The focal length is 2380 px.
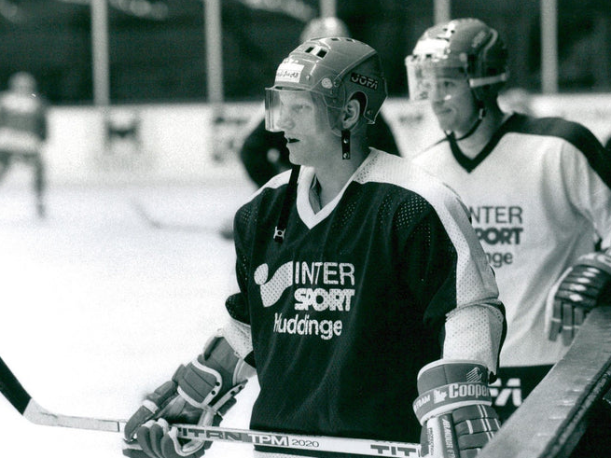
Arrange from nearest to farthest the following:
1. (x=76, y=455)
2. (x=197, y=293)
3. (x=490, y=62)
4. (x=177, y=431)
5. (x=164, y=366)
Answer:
(x=177, y=431) → (x=490, y=62) → (x=76, y=455) → (x=164, y=366) → (x=197, y=293)

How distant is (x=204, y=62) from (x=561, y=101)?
184 inches

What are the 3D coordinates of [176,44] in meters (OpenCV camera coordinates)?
(-1.64, -2.35, 30.29)

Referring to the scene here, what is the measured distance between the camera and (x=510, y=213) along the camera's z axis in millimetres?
6069

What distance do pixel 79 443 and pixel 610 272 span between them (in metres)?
2.86

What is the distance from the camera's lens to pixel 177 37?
3029 centimetres

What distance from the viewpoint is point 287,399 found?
12.6 feet

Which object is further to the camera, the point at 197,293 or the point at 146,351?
the point at 197,293

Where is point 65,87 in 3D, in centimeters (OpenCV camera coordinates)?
(-299, -177, 2972)

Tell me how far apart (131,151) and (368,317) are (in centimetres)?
2519

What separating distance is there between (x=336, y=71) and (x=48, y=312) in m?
8.88

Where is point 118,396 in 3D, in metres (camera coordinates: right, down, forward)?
(-0.68, 0.61, 8.60)

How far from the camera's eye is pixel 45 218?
22.9 meters

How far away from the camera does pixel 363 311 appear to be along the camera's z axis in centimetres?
367

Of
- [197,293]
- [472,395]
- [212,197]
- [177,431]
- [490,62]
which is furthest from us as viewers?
[212,197]

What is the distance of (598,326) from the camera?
14.7 ft

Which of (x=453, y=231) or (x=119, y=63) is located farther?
(x=119, y=63)

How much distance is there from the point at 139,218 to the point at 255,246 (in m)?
18.8

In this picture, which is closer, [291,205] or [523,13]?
[291,205]

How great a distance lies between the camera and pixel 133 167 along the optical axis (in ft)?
94.0

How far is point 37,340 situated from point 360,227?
7277 millimetres

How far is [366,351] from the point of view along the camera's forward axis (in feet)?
12.0

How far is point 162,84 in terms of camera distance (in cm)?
2976
